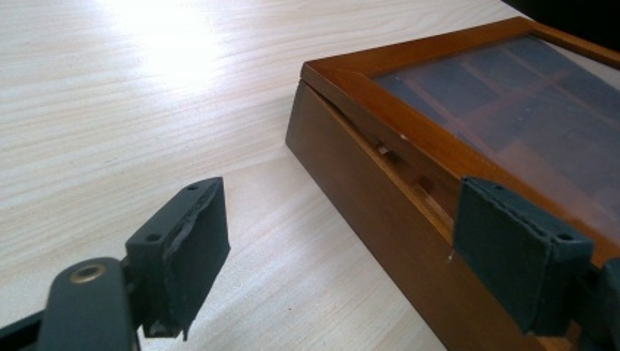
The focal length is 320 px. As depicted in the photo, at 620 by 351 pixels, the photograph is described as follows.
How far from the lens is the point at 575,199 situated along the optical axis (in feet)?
0.46

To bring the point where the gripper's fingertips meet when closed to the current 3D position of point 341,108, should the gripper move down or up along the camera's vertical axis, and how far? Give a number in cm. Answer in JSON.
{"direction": "up", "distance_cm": 4.1}

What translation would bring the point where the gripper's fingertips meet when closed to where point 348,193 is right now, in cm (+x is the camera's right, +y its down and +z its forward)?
(1.2, 0.2, 6.1)

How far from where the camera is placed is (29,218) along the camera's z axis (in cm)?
14.8

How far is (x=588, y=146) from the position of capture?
0.611 feet

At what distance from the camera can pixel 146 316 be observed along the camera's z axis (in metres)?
0.07

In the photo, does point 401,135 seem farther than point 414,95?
No

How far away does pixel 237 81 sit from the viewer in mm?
242

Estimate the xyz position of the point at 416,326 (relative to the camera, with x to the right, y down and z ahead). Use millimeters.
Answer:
(53, 76, 158)

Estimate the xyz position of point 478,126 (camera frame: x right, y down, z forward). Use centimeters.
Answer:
(9.3, -2.7, 17.4)

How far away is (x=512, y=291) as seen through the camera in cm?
7.2

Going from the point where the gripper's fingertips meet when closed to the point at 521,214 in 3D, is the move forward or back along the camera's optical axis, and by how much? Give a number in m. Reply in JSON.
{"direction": "back", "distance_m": 0.042}

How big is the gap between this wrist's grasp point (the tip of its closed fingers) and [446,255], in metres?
0.05

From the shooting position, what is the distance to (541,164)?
0.16m

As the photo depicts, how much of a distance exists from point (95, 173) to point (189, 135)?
0.06m

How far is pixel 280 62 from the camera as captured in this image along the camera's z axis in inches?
10.61

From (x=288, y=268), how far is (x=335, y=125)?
0.08 metres

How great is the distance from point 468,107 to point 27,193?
23.9cm

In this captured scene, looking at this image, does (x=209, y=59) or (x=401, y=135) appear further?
(x=209, y=59)

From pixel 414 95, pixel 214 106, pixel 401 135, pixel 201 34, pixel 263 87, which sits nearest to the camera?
pixel 401 135

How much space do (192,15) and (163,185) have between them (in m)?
0.19

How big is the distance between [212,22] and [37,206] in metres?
0.20

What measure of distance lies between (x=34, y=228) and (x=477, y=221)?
18.3 centimetres

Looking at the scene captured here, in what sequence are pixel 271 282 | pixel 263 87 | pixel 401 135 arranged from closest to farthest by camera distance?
pixel 401 135 → pixel 271 282 → pixel 263 87

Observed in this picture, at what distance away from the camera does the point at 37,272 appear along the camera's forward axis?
0.14m

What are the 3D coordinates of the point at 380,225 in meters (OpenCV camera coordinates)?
(0.036, 0.026, 0.163)

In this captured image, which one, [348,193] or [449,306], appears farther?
[348,193]
